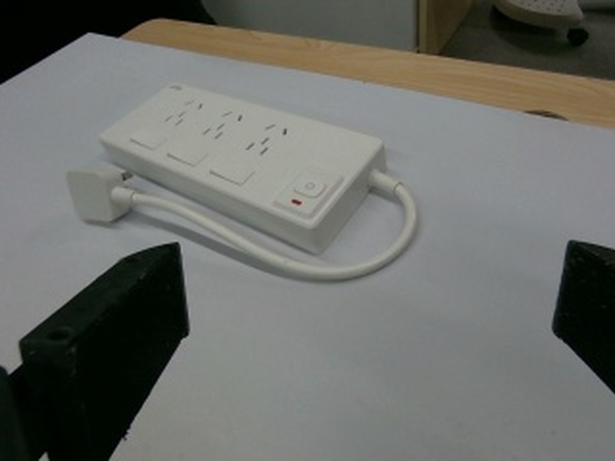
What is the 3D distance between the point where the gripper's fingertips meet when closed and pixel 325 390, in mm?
111

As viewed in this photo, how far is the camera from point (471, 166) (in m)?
0.28

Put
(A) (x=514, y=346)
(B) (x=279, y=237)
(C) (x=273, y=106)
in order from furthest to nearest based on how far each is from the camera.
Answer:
(C) (x=273, y=106), (B) (x=279, y=237), (A) (x=514, y=346)

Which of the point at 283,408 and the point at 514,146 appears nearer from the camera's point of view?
the point at 283,408

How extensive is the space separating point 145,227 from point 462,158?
0.23 metres

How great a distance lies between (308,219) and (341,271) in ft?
0.11

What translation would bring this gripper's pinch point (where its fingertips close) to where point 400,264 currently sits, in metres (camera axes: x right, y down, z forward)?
(0.038, 0.011, 0.125)

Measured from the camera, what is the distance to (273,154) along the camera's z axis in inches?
11.08

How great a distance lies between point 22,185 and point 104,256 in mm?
135

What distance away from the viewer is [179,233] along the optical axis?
0.938ft

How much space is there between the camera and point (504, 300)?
0.21 meters

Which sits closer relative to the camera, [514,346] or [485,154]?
[514,346]

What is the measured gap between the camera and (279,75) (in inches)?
15.67

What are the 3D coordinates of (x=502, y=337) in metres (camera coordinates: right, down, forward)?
(0.096, 0.052, 0.198)

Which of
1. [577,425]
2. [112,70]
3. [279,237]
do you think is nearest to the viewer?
[577,425]

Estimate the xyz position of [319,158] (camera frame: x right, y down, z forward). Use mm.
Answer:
(9, -46, 270)

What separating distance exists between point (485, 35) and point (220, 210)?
5.602 feet

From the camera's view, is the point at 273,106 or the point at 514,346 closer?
the point at 514,346

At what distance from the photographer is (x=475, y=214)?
249mm

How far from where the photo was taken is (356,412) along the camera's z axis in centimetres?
18.9

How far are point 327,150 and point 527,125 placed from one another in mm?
149

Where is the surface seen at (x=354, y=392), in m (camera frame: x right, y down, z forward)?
(0.022, 0.076, 0.195)

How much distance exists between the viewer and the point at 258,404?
0.657 feet

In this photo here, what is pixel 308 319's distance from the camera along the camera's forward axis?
225mm

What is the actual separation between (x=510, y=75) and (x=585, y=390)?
295 mm

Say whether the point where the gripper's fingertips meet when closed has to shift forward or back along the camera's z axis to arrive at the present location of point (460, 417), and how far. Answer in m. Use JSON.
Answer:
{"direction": "forward", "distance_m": 0.067}

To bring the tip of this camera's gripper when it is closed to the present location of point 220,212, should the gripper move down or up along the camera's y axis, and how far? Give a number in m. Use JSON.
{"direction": "up", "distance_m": 0.021}
